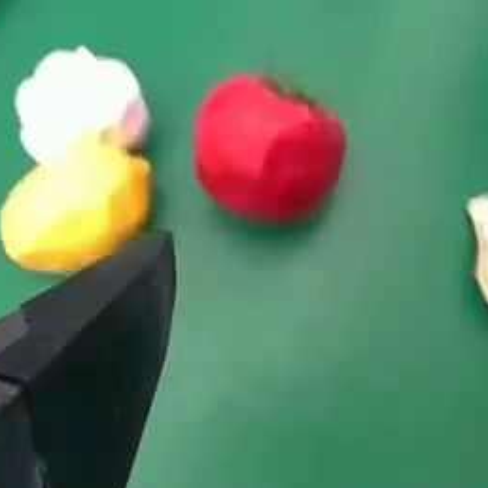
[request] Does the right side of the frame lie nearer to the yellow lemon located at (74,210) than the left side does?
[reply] No
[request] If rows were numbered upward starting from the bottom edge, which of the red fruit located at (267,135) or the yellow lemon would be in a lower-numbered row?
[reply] The yellow lemon
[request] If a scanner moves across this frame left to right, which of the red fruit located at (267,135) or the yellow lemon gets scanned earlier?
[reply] The yellow lemon
